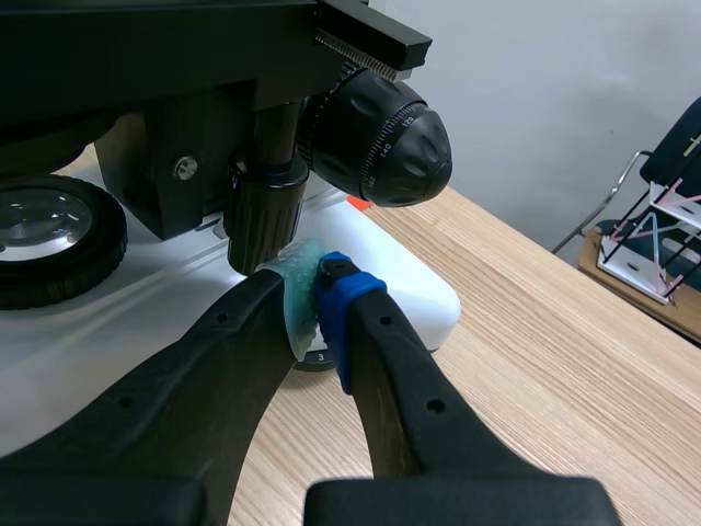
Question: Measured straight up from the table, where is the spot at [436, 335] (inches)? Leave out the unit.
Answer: 1.1

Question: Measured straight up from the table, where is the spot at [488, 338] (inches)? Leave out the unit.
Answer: 0.0

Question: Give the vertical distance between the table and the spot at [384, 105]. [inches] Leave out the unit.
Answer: 5.7

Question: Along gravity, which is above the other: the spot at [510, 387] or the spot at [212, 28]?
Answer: spot at [212, 28]

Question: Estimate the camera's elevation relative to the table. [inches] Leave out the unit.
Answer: 8.3

